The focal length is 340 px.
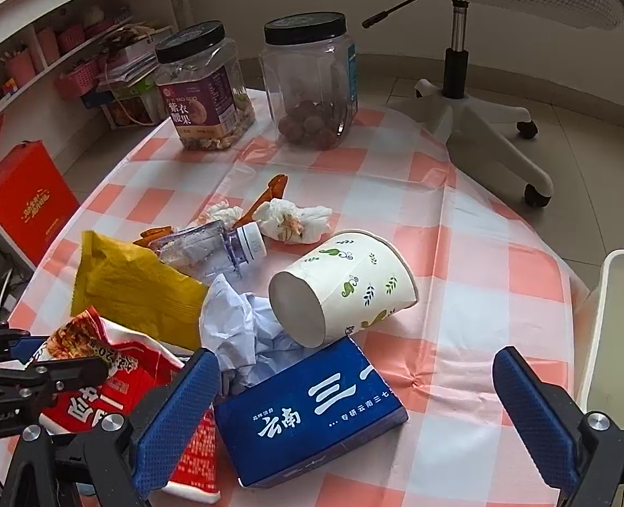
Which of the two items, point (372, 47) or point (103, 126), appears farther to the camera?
point (103, 126)

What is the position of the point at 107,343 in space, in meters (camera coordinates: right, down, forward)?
(-0.124, 0.052, 0.170)

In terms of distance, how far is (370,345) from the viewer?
0.24m

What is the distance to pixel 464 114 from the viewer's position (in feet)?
2.11

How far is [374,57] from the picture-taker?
3.531ft

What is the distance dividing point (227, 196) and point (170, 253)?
4.11 inches

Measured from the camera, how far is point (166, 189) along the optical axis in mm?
409

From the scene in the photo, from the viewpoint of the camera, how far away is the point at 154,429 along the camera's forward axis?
0.07 meters

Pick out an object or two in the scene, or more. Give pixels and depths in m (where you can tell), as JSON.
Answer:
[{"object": "crushed clear bottle", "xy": [216, 246]}, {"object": "yellow snack bag", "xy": [140, 284], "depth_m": 0.237}, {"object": "blue box", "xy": [309, 410], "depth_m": 0.179}, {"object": "red box", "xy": [30, 202]}, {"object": "tipped paper cup", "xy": [342, 290], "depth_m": 0.199}, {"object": "office chair", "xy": [456, 70], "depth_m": 0.596}]

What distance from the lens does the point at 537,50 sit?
0.81m

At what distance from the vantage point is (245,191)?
14.64 inches

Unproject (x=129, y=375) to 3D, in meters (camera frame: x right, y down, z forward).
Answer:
(-0.116, 0.074, 0.178)

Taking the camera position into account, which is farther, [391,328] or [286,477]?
[391,328]

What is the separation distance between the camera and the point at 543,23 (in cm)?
72.4

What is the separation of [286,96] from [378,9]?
897 mm

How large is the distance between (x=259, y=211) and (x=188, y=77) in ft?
0.71

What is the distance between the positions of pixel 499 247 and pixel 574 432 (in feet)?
0.82

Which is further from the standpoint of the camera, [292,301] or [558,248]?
[558,248]
